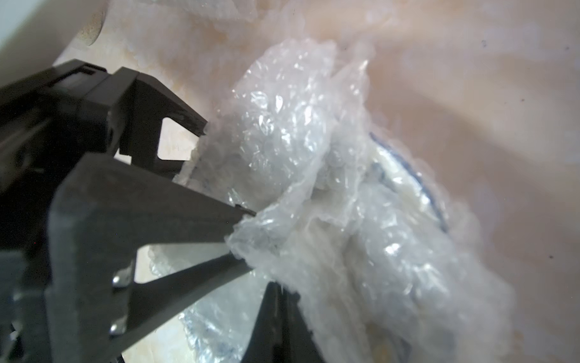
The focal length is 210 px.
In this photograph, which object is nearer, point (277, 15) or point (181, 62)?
point (277, 15)

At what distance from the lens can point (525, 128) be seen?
0.104m

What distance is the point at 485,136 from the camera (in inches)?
4.32

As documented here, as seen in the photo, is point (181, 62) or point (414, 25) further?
point (181, 62)

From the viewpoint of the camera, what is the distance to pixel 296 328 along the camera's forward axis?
0.068 m

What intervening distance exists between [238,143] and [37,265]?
74 mm

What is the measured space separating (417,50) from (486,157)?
6.7 centimetres

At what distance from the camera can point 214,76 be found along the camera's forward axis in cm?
19.2

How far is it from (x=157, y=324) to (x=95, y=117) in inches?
3.05

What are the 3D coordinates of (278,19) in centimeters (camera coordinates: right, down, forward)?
(-0.9, -12.1, 16.7)

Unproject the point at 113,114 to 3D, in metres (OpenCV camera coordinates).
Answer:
(-0.073, -0.026, 0.085)

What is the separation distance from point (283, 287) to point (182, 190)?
2.03 inches

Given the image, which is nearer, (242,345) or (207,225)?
(207,225)

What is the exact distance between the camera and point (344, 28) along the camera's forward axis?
5.66 inches

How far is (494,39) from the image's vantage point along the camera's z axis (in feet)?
0.364

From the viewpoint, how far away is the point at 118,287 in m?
0.065

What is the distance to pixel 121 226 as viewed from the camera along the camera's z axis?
5.3 cm
